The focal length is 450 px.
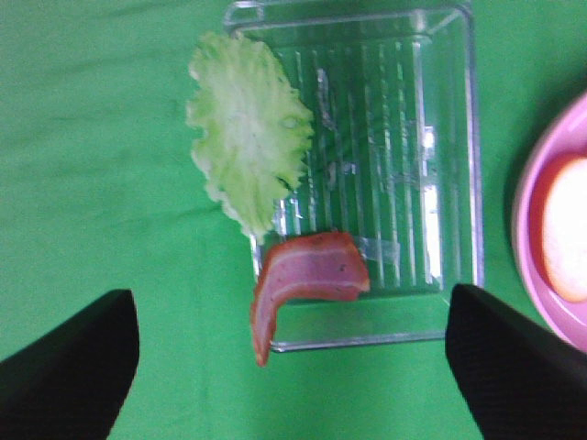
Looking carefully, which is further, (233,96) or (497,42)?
(497,42)

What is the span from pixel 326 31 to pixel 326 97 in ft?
0.133

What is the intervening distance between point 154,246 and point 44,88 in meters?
0.123

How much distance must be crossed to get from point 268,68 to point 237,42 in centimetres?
4.0

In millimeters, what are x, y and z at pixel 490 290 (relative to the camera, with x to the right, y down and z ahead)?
(140, 64, 321)

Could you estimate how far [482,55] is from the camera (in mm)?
293

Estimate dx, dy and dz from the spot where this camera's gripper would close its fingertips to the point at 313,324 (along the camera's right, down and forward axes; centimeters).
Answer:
(1.4, 4.9, 17.4)

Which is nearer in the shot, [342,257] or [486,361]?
[486,361]

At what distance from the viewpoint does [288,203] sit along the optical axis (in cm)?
30.7

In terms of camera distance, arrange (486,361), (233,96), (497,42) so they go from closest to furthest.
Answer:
(486,361)
(233,96)
(497,42)

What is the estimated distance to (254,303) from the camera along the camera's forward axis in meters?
0.236

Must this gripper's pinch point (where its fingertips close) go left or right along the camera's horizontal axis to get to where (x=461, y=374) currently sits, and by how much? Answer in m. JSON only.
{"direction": "right", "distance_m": 0.042}

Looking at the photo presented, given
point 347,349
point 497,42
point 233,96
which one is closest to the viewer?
point 233,96

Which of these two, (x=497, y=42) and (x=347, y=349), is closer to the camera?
(x=497, y=42)

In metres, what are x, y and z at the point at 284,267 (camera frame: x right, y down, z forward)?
(-0.005, 0.045, 0.300)

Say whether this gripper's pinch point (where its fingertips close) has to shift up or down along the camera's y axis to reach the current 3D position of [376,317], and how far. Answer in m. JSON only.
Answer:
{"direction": "down", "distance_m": 0.048}

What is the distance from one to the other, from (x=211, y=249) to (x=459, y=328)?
222 mm

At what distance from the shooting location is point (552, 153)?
29.0cm

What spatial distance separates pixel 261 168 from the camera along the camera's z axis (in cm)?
27.5

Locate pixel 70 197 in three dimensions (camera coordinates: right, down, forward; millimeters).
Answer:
(-148, -2, 305)

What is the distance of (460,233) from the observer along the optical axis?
1.021ft

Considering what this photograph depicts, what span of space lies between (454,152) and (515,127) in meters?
0.043

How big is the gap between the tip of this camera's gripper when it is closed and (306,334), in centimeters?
17.1

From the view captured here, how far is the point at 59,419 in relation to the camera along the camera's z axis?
82 millimetres

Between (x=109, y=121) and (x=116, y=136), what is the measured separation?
10 mm

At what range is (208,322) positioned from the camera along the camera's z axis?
323 mm

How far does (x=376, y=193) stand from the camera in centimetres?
30.7
